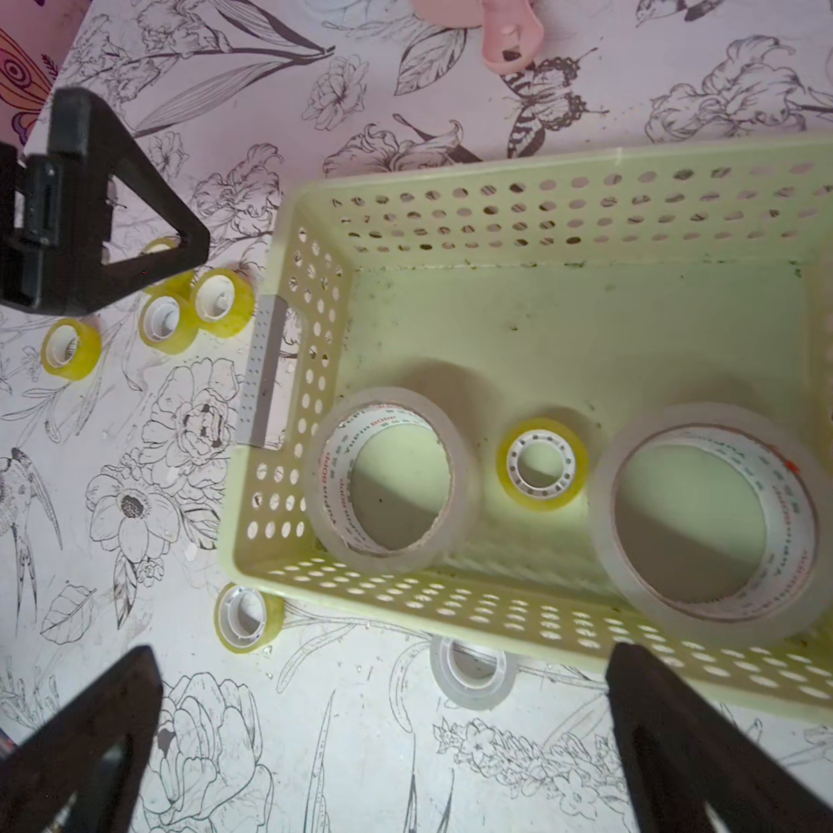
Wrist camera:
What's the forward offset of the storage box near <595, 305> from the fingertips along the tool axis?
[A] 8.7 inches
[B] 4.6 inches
[A] 8.7 inches
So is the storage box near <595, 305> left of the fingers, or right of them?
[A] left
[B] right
[B] right
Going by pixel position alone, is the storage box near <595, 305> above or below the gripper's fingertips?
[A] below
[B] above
[B] above
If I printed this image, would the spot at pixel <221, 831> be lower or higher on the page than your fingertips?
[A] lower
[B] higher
[A] lower
